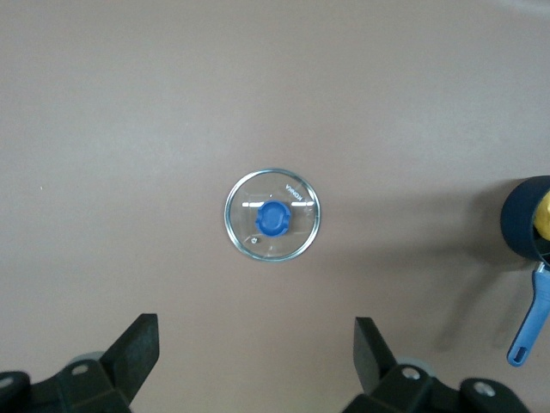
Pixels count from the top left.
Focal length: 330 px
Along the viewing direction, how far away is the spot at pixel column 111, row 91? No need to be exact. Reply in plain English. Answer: Measured from the camera, the spot at pixel column 111, row 91 is 579 millimeters away.
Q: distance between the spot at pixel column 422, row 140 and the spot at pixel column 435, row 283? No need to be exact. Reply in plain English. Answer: The spot at pixel column 435, row 283 lies at a distance from the spot at pixel column 422, row 140 of about 271 millimeters.
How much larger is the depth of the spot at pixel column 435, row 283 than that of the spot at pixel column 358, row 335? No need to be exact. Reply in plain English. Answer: Along the viewing axis, the spot at pixel column 435, row 283 lies beyond the spot at pixel column 358, row 335 by 486 millimeters.
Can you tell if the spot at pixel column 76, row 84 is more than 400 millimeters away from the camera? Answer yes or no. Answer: yes
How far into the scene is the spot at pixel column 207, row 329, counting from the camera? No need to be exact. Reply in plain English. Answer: Along the camera's viewing axis, the spot at pixel column 207, row 329 is 630 millimeters out.
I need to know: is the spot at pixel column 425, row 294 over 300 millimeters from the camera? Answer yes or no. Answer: yes
